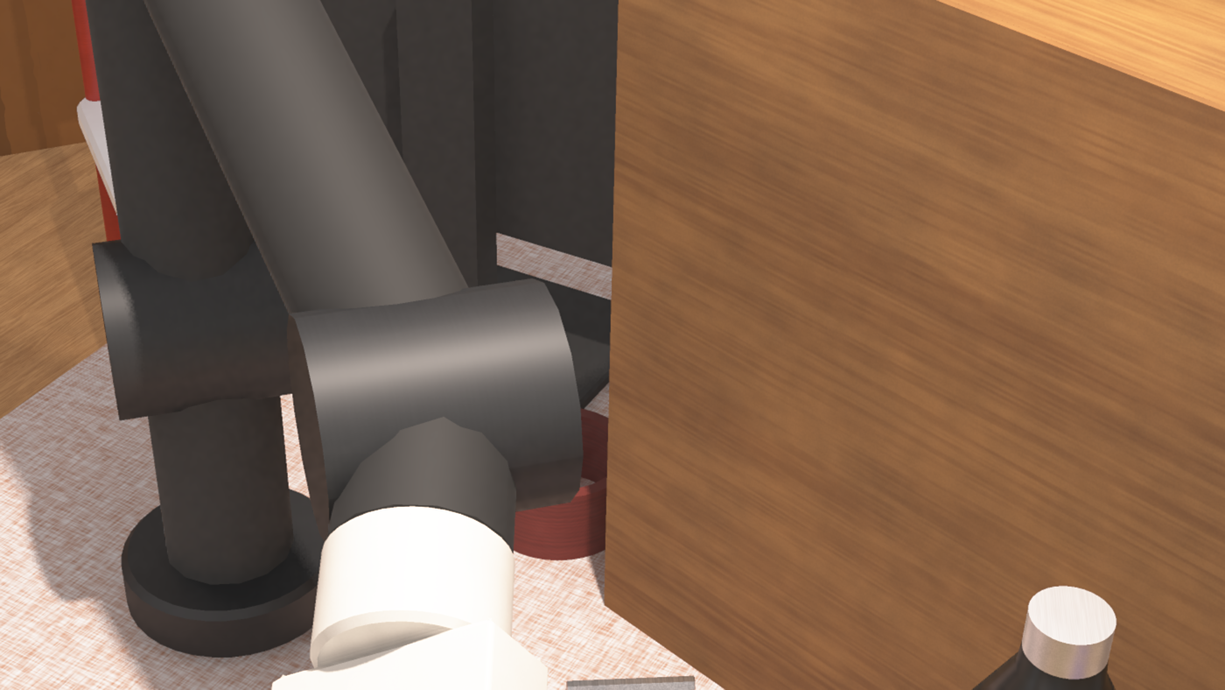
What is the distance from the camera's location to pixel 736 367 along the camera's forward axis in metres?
0.960

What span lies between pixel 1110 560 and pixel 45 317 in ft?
7.930

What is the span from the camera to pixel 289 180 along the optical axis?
80.8cm

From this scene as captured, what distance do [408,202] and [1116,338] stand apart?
29.6 centimetres

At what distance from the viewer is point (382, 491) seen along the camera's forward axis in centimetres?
73.0

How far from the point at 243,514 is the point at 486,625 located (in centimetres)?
41.0

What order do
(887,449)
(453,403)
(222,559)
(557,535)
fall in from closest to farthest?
1. (453,403)
2. (887,449)
3. (222,559)
4. (557,535)

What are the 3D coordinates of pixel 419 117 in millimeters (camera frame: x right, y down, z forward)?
(-123, -145, 1234)

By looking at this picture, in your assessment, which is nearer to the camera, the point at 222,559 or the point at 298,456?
the point at 222,559

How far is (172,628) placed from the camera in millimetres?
1078

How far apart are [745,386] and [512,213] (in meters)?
0.355

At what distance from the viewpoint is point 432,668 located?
68.8 cm

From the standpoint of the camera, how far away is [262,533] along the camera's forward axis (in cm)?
107.9

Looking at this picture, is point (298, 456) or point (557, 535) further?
point (298, 456)

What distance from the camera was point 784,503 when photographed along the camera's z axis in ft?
3.199

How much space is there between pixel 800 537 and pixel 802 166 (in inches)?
8.09

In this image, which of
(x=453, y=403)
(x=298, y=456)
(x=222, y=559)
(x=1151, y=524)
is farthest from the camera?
(x=298, y=456)

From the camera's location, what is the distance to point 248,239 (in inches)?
39.39

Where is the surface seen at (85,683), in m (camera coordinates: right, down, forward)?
(-0.291, 0.187, 1.070)

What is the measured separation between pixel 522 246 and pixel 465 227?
203 mm

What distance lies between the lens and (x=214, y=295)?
0.987 m

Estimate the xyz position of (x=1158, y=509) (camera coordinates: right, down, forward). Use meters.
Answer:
(0.225, 0.068, 0.800)

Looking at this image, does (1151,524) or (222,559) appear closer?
(1151,524)
